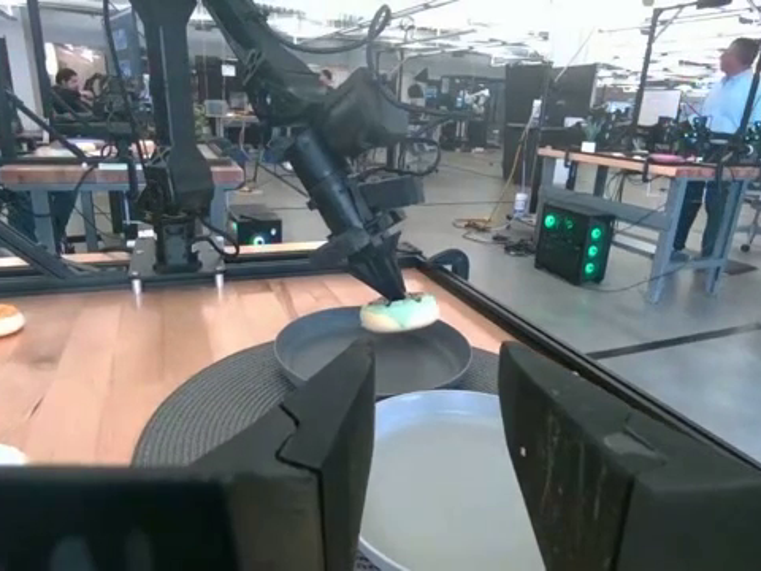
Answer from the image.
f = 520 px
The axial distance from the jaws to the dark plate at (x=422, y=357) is 37 centimetres.
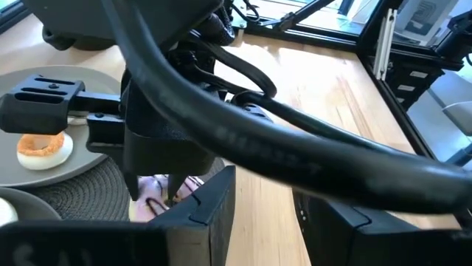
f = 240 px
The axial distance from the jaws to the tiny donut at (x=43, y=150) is 13 centimetres.
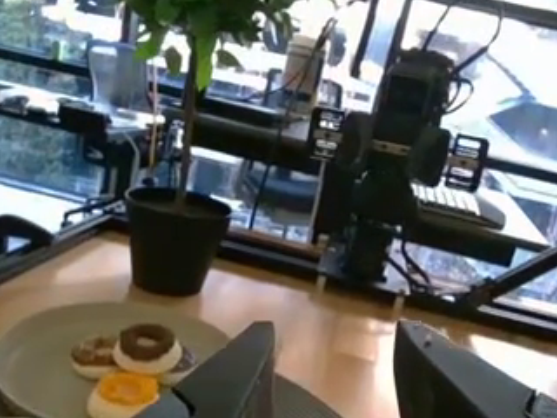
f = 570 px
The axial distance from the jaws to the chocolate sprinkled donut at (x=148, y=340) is 29 centimetres.
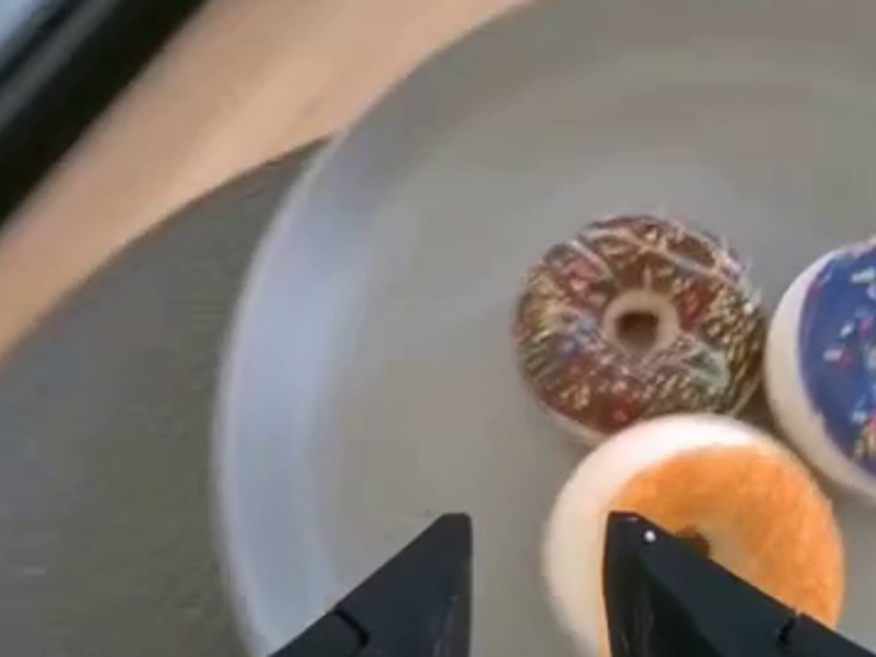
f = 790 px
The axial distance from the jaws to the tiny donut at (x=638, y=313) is 5 centimetres.
